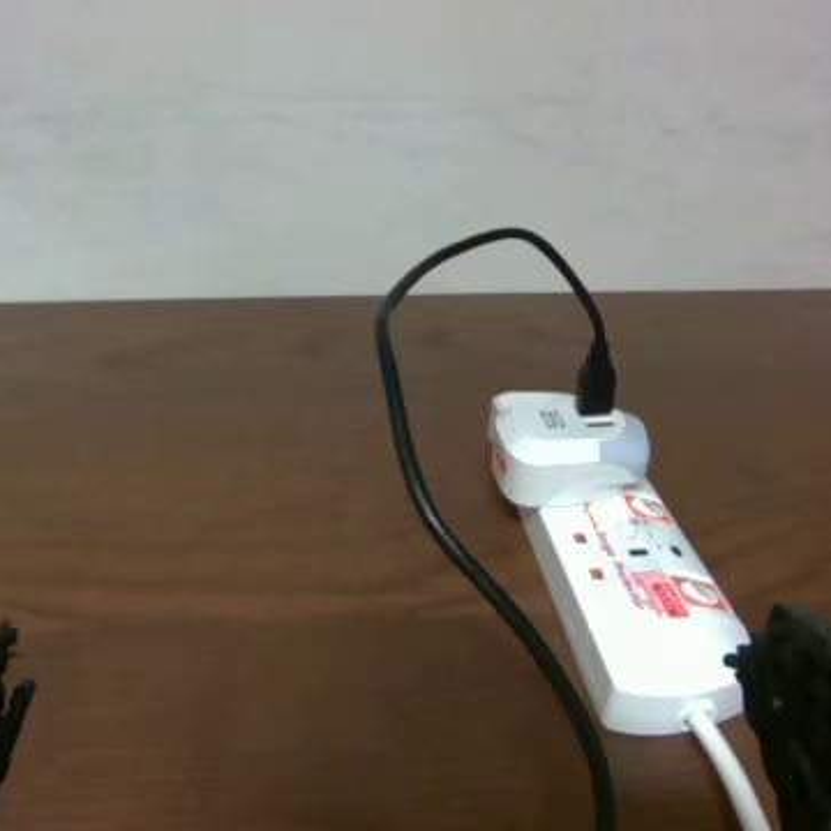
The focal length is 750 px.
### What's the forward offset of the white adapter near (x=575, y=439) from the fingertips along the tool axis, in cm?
23.4 centimeters or so.

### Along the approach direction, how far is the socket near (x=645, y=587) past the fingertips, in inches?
Still 6.9 inches.

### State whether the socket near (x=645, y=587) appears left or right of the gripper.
Right, judging by the image.

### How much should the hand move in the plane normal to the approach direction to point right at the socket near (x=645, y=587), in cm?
In the gripper's frame, pointing the fingers straight at the socket near (x=645, y=587) calls for a shift of 11.5 centimeters right and 12.0 centimeters down.

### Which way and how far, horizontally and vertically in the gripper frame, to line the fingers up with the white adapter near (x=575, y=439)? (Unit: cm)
The gripper should go 9.7 centimeters right and 8.2 centimeters down.

